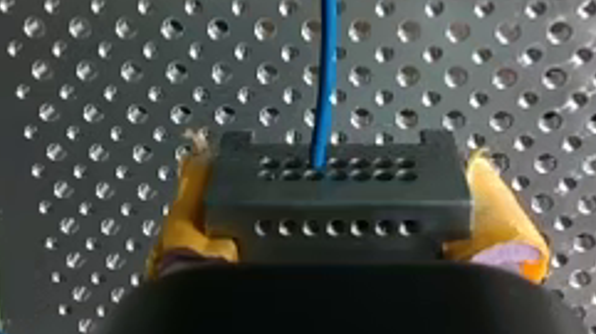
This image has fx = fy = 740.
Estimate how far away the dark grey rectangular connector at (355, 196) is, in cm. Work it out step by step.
Actual size: about 4.2 cm
Endpoints: (206, 196), (468, 196)
Size in the image = 468 - 206 = 262 px
Depth = focal length * actual size / size in the image = 740 * 4.2 / 262 = 11.9 cm
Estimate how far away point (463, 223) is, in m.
0.117
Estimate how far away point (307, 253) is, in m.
0.120
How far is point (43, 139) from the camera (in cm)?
34.2
